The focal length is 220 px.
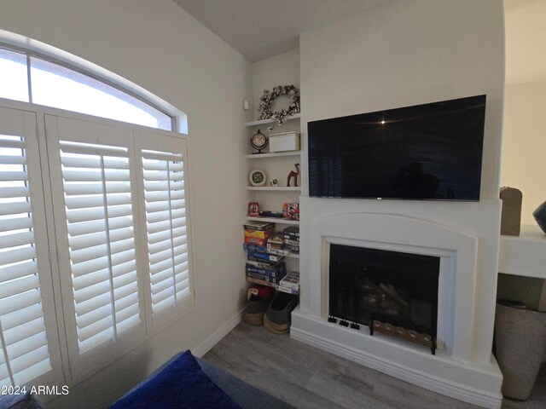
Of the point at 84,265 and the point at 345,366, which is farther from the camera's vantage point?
the point at 345,366

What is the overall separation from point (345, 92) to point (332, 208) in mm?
970

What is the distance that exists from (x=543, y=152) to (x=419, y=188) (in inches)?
102

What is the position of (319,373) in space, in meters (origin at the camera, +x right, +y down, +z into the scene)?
(0.36, 1.30, 1.65)

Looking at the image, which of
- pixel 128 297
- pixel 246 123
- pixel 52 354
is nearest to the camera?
pixel 52 354

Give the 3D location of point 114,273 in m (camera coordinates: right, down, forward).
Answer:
(-0.90, 0.39, 1.22)

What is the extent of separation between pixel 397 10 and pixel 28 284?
2.72 meters

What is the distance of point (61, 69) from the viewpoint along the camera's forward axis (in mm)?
1181

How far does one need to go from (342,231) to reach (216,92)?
167 cm

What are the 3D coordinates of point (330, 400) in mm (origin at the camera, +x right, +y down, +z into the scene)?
(386, 1319, 1442)

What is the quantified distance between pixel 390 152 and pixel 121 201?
1.80 metres

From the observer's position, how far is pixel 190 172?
1.71 metres

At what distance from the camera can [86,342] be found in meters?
1.14

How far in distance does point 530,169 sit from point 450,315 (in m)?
2.62

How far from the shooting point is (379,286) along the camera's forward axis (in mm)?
1837

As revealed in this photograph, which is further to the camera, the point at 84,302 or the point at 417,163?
the point at 417,163

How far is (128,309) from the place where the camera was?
4.26 ft

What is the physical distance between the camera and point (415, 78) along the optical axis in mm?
1549

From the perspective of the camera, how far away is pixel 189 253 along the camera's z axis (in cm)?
169

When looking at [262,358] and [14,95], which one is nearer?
[14,95]

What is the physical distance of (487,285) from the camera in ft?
4.63

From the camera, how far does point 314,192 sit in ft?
6.18

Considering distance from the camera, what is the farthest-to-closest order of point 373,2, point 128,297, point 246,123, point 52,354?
point 246,123 → point 373,2 → point 128,297 → point 52,354
